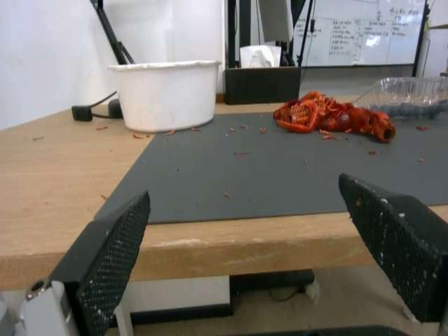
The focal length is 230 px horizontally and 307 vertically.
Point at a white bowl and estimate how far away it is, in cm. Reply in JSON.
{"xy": [164, 97], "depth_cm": 38.8}
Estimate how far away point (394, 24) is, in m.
2.461
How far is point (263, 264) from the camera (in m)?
0.172
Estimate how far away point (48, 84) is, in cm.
72.8
